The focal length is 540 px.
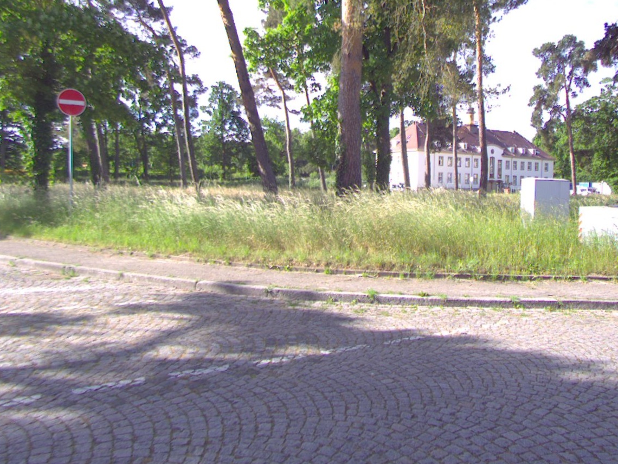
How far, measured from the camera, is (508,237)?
934cm

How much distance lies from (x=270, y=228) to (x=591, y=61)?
20.7 meters

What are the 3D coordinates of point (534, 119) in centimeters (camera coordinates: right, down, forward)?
(3005, -1442, 6913)

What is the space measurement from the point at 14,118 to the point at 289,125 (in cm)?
3737

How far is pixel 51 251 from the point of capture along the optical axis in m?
10.8

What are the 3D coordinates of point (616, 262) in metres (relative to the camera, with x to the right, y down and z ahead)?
(5.12, 0.49, 8.71)

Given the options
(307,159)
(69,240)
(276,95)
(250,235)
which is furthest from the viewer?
(276,95)

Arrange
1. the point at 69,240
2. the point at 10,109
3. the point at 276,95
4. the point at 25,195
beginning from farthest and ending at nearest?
the point at 276,95, the point at 10,109, the point at 25,195, the point at 69,240

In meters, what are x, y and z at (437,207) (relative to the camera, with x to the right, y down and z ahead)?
(2.51, -0.45, 10.31)

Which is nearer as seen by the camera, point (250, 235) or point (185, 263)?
point (185, 263)

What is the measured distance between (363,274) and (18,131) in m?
13.1

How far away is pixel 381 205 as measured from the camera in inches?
429

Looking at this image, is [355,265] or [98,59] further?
[98,59]

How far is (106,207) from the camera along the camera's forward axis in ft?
38.2

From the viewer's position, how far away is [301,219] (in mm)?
9731

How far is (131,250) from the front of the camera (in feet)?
34.5

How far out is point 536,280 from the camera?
27.5 feet

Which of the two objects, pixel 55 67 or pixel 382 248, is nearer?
pixel 382 248

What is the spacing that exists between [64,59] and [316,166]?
10.4 m

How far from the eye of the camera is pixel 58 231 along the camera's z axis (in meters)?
12.1

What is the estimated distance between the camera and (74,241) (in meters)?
11.5

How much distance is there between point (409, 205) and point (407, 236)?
105 centimetres

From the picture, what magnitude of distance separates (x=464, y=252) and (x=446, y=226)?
0.62 m
